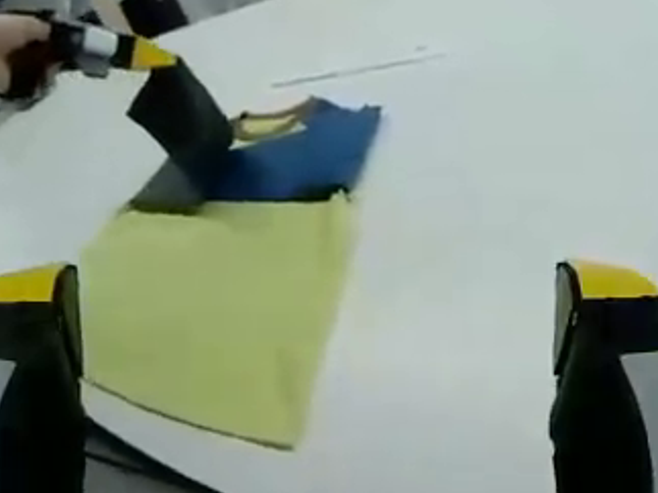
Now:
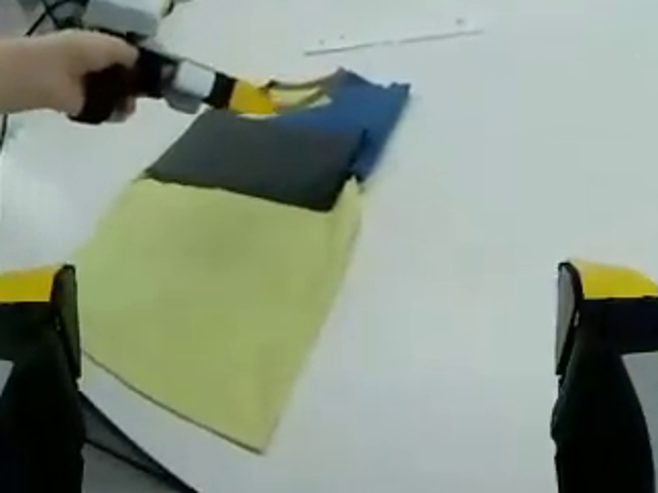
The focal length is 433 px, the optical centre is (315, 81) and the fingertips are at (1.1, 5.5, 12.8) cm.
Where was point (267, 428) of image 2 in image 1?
[295, 425]
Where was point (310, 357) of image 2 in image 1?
[324, 356]
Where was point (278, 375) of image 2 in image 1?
[297, 376]
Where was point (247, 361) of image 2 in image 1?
[260, 368]
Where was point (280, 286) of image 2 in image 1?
[282, 295]
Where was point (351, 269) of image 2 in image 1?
[350, 274]
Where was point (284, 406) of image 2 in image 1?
[308, 405]
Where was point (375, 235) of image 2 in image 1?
[369, 241]
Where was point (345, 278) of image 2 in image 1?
[345, 282]
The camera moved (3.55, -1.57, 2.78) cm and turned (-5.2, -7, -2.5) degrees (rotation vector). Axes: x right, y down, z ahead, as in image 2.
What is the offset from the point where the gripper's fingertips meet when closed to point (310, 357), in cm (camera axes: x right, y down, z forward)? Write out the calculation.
In image 1: (324, 356)
Lens distortion: large, but it mostly cancels out here
Without the rotation = (324, 356) rotated by (5.2, 7, 2.5) degrees = (365, 307)
Shift in x = 365 − 310 = 55 px
Pixels from centre = 365 − 315 = 50 px
Depth = (focal length × move right − pixels from centre × move ahead) / shift = (433 × 3.55 − 50 × 2.78) / 55 = (1537.15 − 139) / 55 = 1398.15 / 55 = 25.4 cm
Right of the camera ≈ -0.3 cm
Down from the camera ≈ 19.0 cm
Offset = (right, down, depth) − fingertips = (-0.3, 19.0, 25.4) − (1.1, 5.5, 12.8) = (-1.4, 13.5, 12.6) cm
Is that point where the fingertips would close? no
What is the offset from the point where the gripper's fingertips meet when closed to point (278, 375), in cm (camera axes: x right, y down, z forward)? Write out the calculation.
In image 1: (297, 376)
Lens distortion: large, but it mostly cancels out here
Without the rotation = (297, 376) rotated by (5.2, 7, 2.5) degrees = (338, 322)
Shift in x = 338 − 278 = 60 px
Pixels from centre = 338 − 315 = 23 px
Depth = (focal length × move right − pixels from centre × move ahead) / shift = (433 × 3.55 − 23 × 2.78) / 60 = (1537.15 − 63.94) / 60 = 1473.21 / 60 = 24.6 cm
Right of the camera ≈ -2.5 cm
Down from the camera ≈ 20.2 cm
Offset = (right, down, depth) − fingertips = (-2.5, 20.2, 24.6) − (1.1, 5.5, 12.8) = (-3.6, 14.7, 11.8) cm
Is that point where the fingertips would close? no
